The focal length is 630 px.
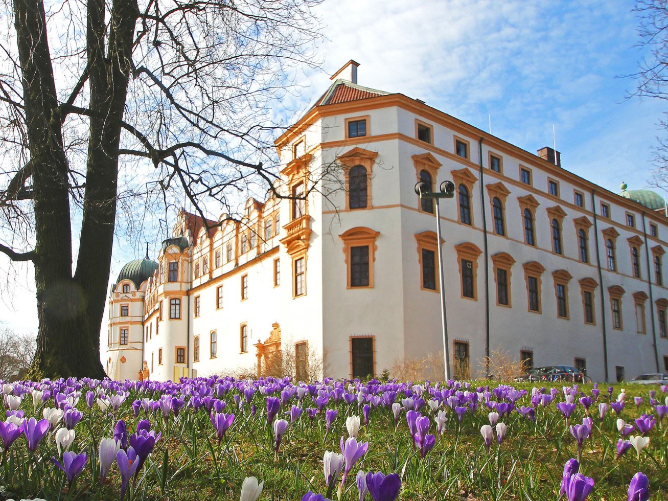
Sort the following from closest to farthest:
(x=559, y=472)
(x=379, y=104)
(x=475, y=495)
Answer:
(x=475, y=495)
(x=559, y=472)
(x=379, y=104)

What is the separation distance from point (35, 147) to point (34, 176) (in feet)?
3.84

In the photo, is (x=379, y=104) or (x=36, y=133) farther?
(x=379, y=104)

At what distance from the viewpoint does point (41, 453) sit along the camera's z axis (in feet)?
8.83

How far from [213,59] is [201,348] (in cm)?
4172

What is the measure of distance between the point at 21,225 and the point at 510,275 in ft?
97.7

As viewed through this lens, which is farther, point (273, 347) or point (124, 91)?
point (273, 347)

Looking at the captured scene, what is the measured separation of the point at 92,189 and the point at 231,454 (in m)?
7.55

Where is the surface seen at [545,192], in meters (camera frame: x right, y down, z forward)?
(13.60, -3.74, 39.87)

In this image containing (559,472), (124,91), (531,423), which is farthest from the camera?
(124,91)

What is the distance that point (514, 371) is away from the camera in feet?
80.6

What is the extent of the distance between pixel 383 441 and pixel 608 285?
43.7 metres

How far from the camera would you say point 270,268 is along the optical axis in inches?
1449

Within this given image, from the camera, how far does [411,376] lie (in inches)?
991

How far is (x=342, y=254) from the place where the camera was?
30764mm

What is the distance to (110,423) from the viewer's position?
393cm

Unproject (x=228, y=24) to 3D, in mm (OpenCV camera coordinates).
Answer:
(-1511, -3249, 9128)

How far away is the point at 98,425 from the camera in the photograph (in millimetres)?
3834

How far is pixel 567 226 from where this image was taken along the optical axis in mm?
41095

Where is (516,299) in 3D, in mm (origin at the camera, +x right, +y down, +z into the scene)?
(10321, 2788, 35084)

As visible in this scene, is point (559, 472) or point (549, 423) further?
point (549, 423)

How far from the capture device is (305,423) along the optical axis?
414 centimetres

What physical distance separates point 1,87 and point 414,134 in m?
26.2
